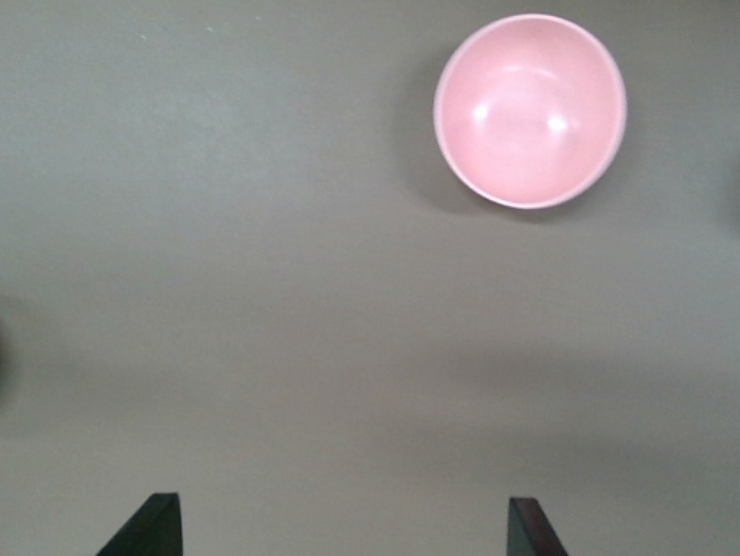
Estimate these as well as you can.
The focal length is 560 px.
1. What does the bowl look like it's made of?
Probably smooth, shiny plastic
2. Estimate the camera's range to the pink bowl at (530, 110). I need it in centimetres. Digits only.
44.7
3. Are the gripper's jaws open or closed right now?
Open
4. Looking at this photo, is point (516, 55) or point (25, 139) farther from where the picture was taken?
point (25, 139)
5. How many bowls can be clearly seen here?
Just one
